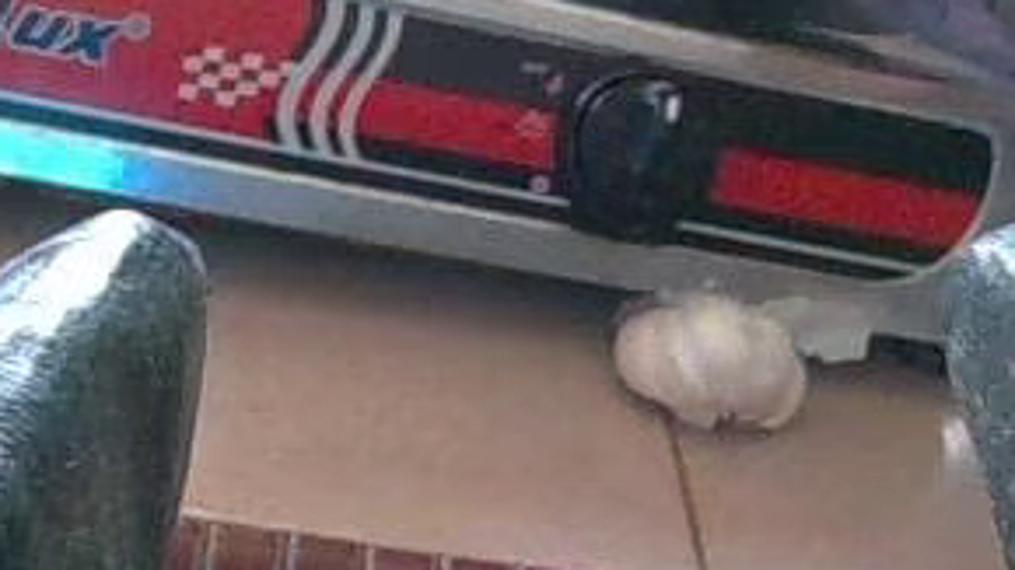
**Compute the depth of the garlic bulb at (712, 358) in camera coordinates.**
15.7in

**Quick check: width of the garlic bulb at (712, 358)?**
2.1in

